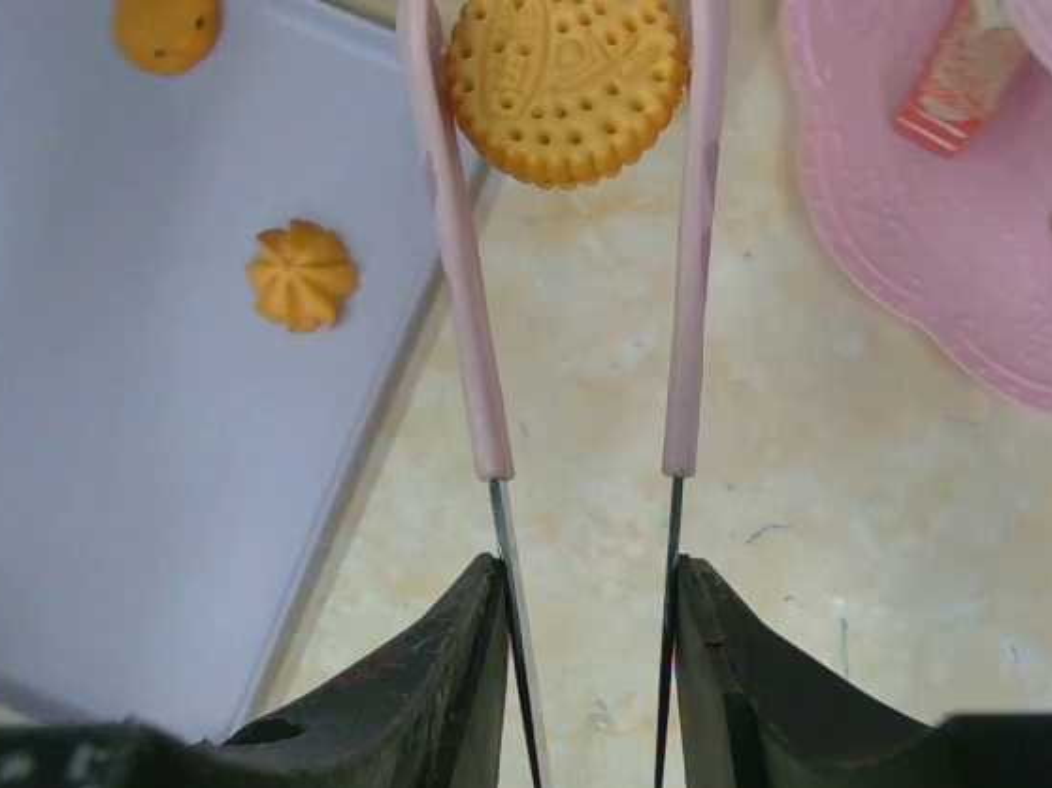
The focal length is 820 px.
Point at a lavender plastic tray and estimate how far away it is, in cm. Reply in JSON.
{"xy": [91, 438], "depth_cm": 33.1}
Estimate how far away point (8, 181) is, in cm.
32.9
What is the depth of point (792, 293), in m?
0.319
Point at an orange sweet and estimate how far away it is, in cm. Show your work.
Position in the image: (564, 66)
Opposite edges: (451, 94), (681, 94)
Apparent size = 681 - 451 = 230 px
Physical size ≈ 4.1 cm
Depth = focal length × physical size / apparent size = 820 × 4.1 / 230 = 14.6 cm
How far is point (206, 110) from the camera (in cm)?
32.5
